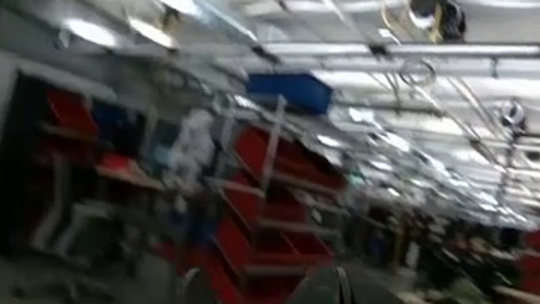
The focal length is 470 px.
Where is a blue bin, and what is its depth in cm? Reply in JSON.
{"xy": [301, 89], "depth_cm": 314.3}
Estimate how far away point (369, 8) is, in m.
4.242
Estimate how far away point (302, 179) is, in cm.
339.7
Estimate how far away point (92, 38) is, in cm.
489.2
